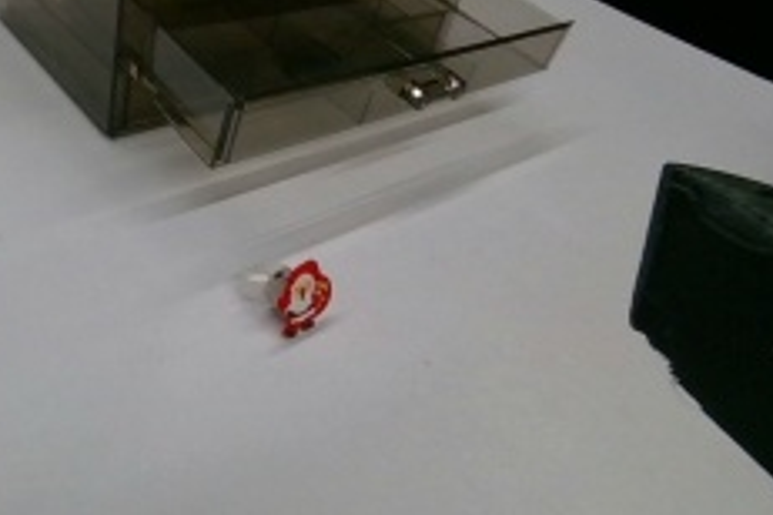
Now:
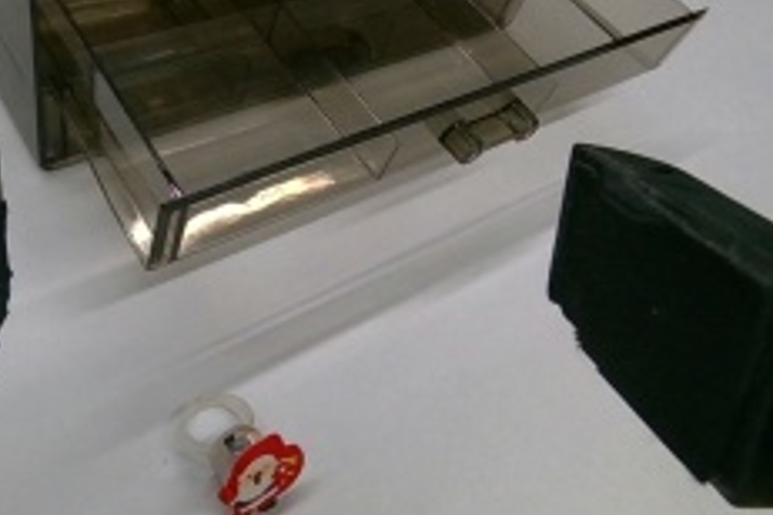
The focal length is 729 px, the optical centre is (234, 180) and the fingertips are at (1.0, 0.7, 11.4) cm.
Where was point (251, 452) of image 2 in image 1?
[296, 271]
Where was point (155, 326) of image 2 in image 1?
[209, 228]
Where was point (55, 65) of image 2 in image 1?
[134, 40]
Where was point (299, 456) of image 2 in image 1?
[329, 287]
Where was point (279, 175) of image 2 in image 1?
[298, 97]
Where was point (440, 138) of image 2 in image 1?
[398, 94]
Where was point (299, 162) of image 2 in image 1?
[310, 90]
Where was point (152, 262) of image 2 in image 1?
[216, 159]
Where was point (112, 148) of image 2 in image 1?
[175, 102]
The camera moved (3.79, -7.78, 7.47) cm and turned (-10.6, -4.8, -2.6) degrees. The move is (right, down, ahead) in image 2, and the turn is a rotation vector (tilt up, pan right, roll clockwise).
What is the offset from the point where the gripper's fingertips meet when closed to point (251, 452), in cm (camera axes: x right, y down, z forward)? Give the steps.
Same point in image 1: (296, 271)
Lens distortion: small
Without the rotation = (296, 271) rotated by (10.6, 4.8, 2.6) degrees = (357, 140)
Parallax in y = 140 − 452 = -312 px
Pixels from centre = 140 − 180 = -40 px
Depth = (focal length × move down − pixels from centre × move ahead) ÷ parallax = (729 × (-7.78) − (-40) × 7.47) ÷ (-312) = (-5671.62 − (-298.8)) ÷ (-312) = -5372.82 ÷ (-312) = 17.2 cm
Right of the camera = (x − centre x) × depth ÷ focal length = (251 − 234) × 17.2 ÷ 729 = 0.4 cm
Down from the camera = (y − centre y) × depth ÷ focal length = (452 − 180) × 17.2 ÷ 729 = 6.4 cm
Offset = (right, down, depth) − fingertips = (0.4, 6.4, 17.2) − (1.0, 0.7, 11.4) = (-0.6, 5.7, 5.8) cm
Is that point where the fingertips would close? no
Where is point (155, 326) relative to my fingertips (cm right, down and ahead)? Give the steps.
Same point in image 1: (209, 228)
Lens distortion: small
Without the rotation = (209, 228) rotated by (10.6, 4.8, 2.6) degrees = (271, 93)
Parallax in y = 93 − 326 = -233 px
Pixels from centre = 93 − 180 = -87 px
Depth = (focal length × move down − pixels from centre × move ahead) ÷ parallax = (729 × (-7.78) − (-87) × 7.47) ÷ (-233) = (-5671.62 − (-649.89)) ÷ (-233) = -5021.73 ÷ (-233) = 21.6 cm
Right of the camera = (x − centre x) × depth ÷ focal length = (155 − 234) × 21.6 ÷ 729 = -2.3 cm
Down from the camera = (y − centre y) × depth ÷ focal length = (326 − 180) × 21.6 ÷ 729 = 4.3 cm
Offset = (right, down, depth) − fingertips = (-2.3, 4.3, 21.6) − (1.0, 0.7, 11.4) = (-3.3, 3.6, 10.2) cm
Is that point where the fingertips would close? no
